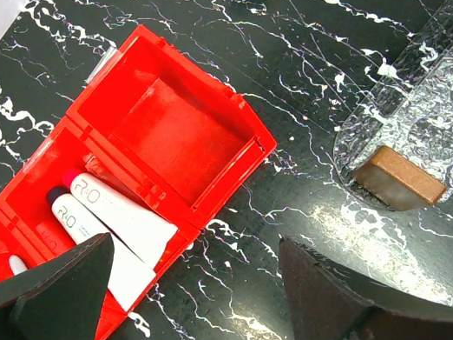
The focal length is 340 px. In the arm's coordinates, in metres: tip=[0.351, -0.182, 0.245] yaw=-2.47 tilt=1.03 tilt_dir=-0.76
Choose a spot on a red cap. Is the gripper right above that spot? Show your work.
Red cap: pixel (72, 172)
Where the gripper would land: (241, 248)
Error right in the image ≈ -0.193 m
Error up in the image ≈ 0.085 m
Image right, in the arm's axes = (cos(yaw), sin(yaw)) = (cos(-2.47), sin(-2.47)) = (-0.783, -0.622)
Image up, in the arm's axes = (-sin(yaw), cos(yaw)) = (0.622, -0.783)
Move = error right × image right + error up × image up = -0.193 × (-0.783, -0.622) + 0.085 × (0.622, -0.783) = (0.204, 0.053) m
Goal = tip + move = (0.351, -0.182) + (0.204, 0.053) = (0.555, -0.129) m
Distance to move = √(0.204² + 0.053²) = 0.211 m
Lined up (within 0.02 m)? 0.211 ≥ 0.02, so no
